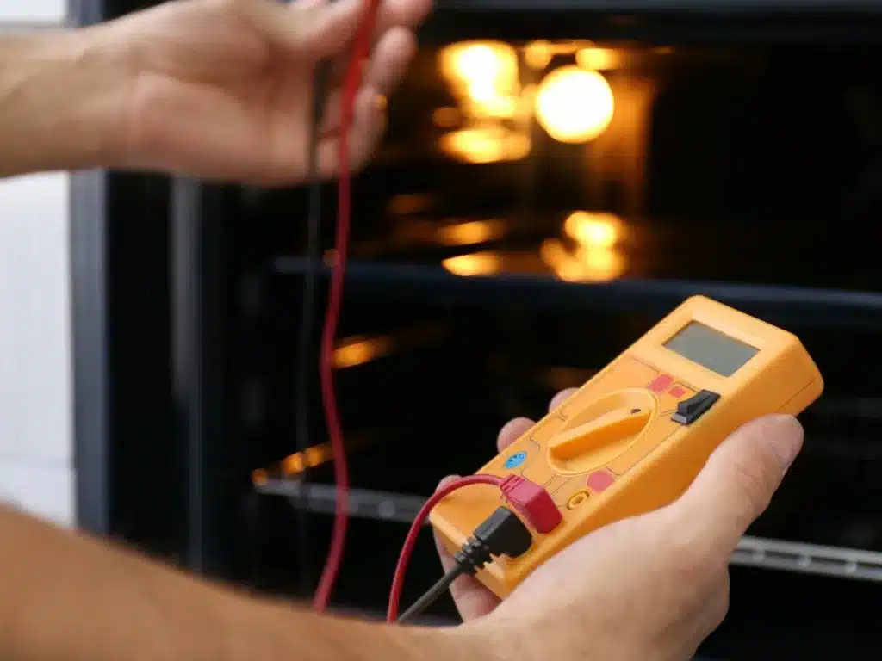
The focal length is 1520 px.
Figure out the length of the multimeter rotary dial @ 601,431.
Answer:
My estimate is 0.048 m.
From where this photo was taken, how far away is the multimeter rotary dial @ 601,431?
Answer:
Looks like 0.585 m.
